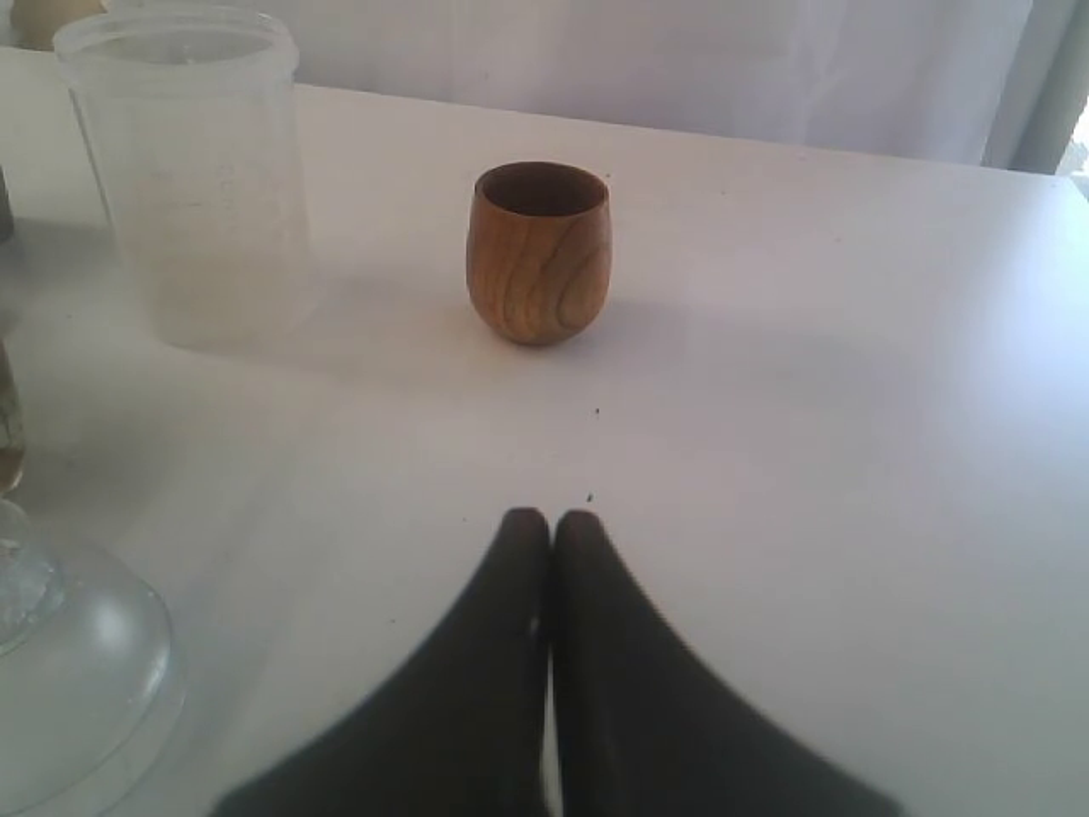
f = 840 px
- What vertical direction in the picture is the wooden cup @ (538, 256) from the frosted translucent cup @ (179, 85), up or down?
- down
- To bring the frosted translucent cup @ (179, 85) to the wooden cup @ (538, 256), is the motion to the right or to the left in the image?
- right
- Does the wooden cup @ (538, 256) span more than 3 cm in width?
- yes
